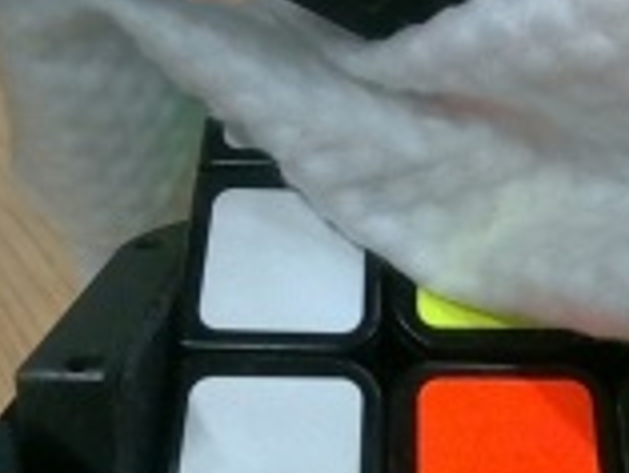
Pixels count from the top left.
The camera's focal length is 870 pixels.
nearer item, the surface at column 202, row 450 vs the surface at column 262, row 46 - the surface at column 202, row 450
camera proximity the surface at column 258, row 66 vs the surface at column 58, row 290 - the surface at column 258, row 66
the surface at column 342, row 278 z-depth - 8cm
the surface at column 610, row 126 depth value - 8cm
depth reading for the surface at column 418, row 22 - 9cm
